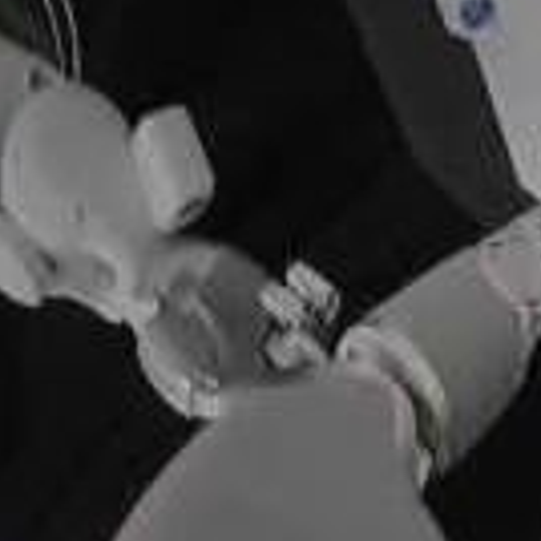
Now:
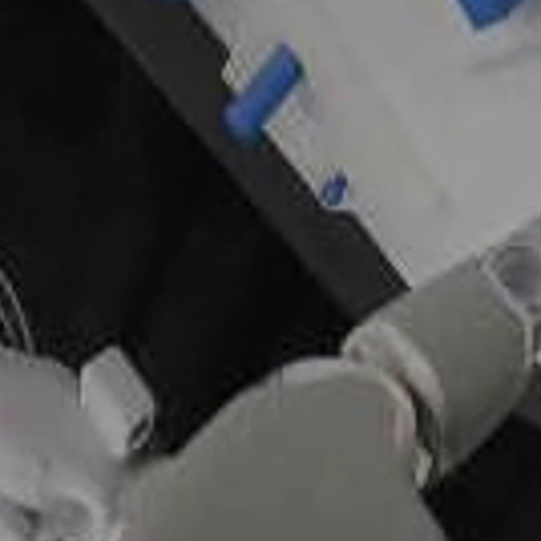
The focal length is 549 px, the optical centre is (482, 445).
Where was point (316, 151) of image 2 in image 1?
out of view
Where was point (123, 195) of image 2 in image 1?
out of view
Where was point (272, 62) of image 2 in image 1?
out of view
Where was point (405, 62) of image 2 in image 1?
out of view
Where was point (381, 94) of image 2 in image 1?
out of view
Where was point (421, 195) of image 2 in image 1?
out of view
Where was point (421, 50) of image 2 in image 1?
out of view
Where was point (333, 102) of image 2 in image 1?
out of view
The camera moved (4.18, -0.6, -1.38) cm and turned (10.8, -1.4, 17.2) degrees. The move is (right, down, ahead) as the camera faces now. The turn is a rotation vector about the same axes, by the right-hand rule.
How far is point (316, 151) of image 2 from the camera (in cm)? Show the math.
In image 1: out of view, so can't triangulate
Estimated depth ≈ 28.2 cm
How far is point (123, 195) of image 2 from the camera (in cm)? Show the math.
In image 1: out of view, so can't triangulate
Estimated depth ≈ 72.5 cm
